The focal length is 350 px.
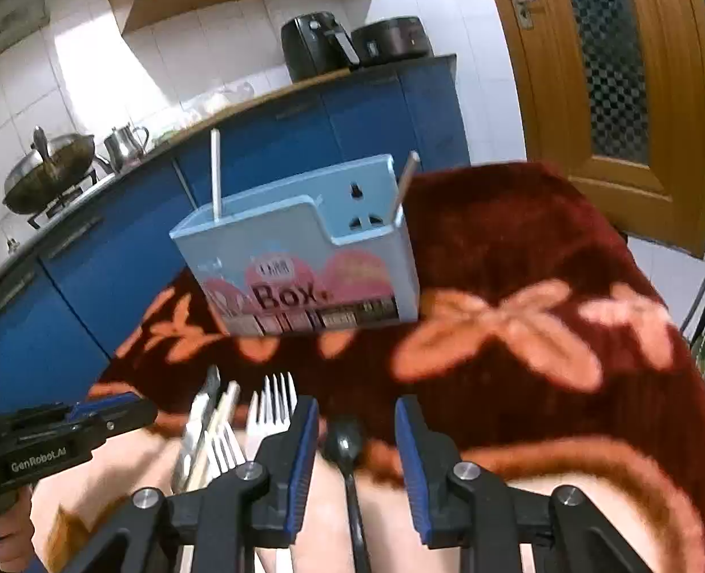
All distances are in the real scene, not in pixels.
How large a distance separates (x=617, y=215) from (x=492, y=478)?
153.3 centimetres

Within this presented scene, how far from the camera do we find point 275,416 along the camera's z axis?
0.718 feet

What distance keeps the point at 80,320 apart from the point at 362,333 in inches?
27.66

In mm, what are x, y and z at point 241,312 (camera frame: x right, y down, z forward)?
(-96, 21, 293)

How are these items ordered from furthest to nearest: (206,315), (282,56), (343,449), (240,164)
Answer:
(282,56)
(240,164)
(206,315)
(343,449)

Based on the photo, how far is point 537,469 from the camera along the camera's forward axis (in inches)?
5.49

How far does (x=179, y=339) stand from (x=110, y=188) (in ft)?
1.65

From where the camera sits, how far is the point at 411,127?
120.6 centimetres

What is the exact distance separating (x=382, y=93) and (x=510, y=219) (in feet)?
3.11

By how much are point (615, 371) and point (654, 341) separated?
0.04 meters

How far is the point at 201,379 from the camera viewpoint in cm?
27.6

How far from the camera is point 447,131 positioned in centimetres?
136.3

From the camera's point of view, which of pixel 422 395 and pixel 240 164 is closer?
pixel 422 395

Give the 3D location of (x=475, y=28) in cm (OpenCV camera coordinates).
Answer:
(50.0, -108.3, 109.4)

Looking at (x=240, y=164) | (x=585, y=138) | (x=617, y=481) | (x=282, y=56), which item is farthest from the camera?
(x=282, y=56)

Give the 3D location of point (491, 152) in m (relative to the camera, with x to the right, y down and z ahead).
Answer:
(0.633, -0.624, 1.440)

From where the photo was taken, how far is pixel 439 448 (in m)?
0.09

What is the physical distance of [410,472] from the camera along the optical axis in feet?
0.29

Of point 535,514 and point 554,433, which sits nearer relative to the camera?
point 535,514

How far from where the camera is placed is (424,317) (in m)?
0.28

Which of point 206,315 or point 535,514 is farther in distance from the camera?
point 206,315

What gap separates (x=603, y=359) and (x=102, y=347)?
0.89 m

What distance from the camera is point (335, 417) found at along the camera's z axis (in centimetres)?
20.6
